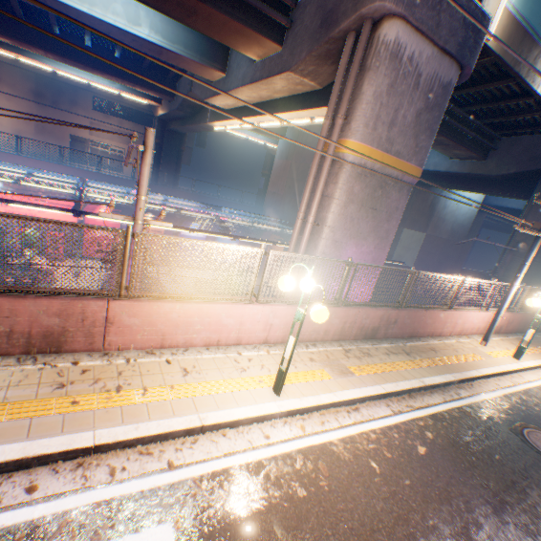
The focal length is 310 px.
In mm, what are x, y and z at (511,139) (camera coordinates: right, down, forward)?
(12870, -6961, 16833)

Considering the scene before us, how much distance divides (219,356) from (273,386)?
1327mm

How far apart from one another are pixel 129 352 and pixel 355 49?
9204mm

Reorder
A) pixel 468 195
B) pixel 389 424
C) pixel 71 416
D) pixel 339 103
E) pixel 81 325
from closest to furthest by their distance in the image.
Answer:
1. pixel 71 416
2. pixel 81 325
3. pixel 389 424
4. pixel 339 103
5. pixel 468 195

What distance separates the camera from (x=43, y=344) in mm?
4796

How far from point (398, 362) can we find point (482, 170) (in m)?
15.5

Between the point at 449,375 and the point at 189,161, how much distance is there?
151 ft

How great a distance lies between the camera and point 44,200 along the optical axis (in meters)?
22.6

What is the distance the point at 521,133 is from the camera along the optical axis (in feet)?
56.7

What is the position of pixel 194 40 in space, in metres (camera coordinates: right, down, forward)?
(-3.38, -10.15, 13.93)

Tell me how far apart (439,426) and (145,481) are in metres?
5.59

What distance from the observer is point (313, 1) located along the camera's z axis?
30.2 feet

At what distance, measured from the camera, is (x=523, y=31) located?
1075 centimetres

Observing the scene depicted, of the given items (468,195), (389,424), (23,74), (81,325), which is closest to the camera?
(81,325)

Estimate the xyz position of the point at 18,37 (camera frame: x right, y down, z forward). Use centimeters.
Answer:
(-1541, -1417, 1904)

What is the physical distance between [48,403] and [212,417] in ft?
7.30

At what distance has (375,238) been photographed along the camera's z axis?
9.90 meters

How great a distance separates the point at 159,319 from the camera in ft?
18.3

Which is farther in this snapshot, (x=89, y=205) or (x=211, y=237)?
(x=211, y=237)

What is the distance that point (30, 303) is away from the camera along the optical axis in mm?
4519

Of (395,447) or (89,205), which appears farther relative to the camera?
(89,205)

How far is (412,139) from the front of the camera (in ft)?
29.8

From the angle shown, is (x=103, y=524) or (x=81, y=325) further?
(x=81, y=325)
